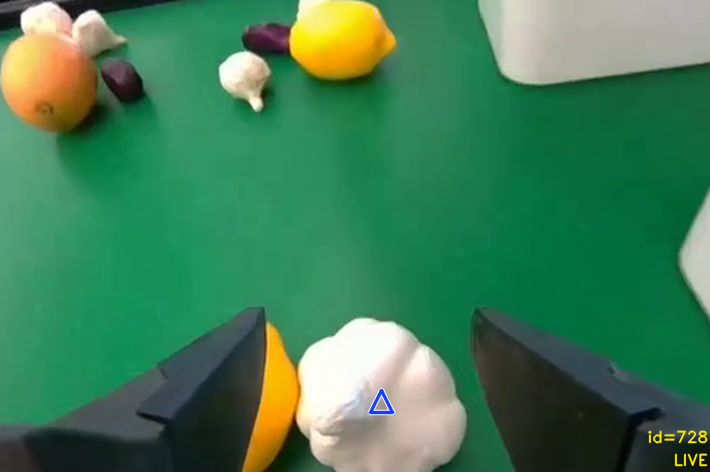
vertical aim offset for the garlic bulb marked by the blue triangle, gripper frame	down: 3.7 centimeters
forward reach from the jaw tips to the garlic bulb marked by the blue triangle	2.3 centimeters
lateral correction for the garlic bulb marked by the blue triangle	right: 0.5 centimeters
